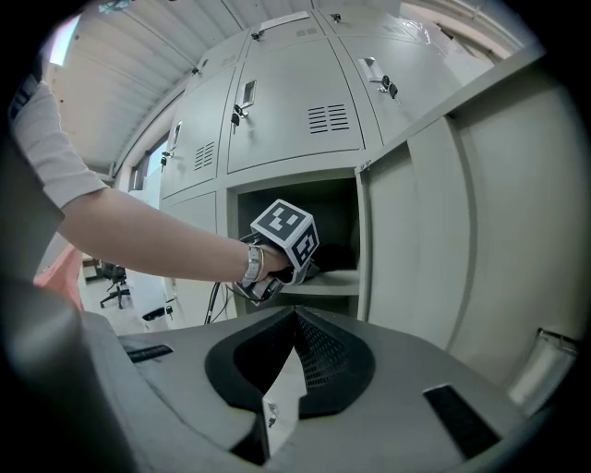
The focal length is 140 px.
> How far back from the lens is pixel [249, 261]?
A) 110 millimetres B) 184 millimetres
B) 184 millimetres
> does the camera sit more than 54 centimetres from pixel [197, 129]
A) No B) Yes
A) No
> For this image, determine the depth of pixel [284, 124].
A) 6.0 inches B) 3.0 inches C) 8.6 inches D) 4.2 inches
C) 8.6 inches
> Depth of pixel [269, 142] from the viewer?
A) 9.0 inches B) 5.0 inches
A) 9.0 inches
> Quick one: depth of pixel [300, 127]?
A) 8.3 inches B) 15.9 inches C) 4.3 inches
A) 8.3 inches
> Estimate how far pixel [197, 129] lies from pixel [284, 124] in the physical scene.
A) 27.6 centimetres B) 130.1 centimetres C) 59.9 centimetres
A) 27.6 centimetres
